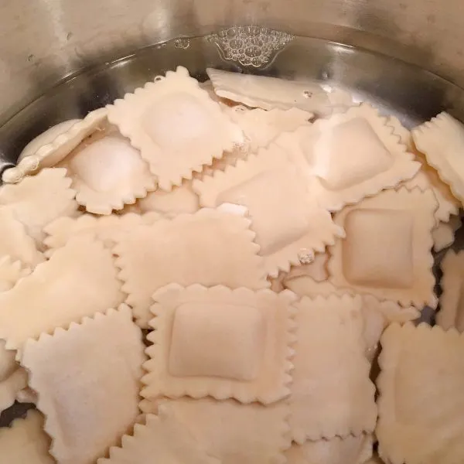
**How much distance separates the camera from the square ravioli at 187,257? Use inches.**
11.0in.

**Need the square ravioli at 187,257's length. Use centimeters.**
5.0cm.

